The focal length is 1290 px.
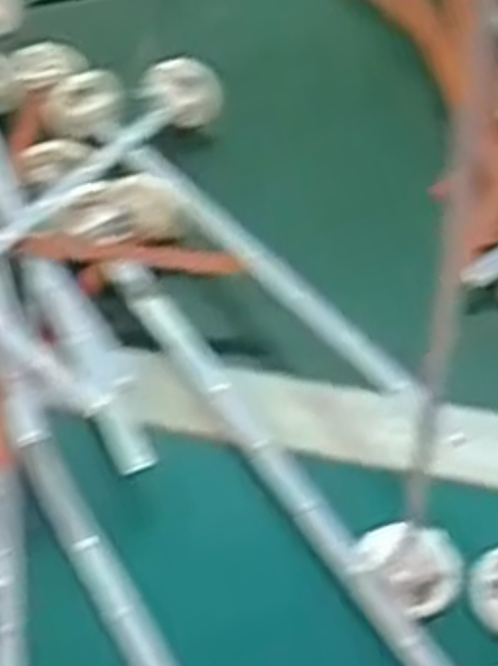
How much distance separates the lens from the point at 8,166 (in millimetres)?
638

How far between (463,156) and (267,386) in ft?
0.606

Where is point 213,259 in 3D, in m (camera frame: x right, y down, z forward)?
(-0.017, -0.035, 0.615)

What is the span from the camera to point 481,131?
0.695 meters

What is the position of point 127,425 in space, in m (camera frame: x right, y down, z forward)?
(-0.051, 0.038, 0.550)

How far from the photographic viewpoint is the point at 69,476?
0.549m

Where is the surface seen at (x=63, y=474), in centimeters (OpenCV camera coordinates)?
(-7.8, 5.9, 54.8)

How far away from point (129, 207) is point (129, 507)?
159 millimetres

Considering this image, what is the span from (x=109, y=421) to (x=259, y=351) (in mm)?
111

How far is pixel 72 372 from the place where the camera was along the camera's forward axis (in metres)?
0.552

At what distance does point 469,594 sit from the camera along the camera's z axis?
52.3cm

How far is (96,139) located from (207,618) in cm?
27.1

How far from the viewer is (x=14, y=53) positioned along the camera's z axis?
714 mm

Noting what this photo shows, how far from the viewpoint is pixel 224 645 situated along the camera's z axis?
0.517 metres

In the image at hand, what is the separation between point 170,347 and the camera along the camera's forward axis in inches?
23.07

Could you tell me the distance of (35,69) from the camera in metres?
0.710

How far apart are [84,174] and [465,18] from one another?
0.845ft
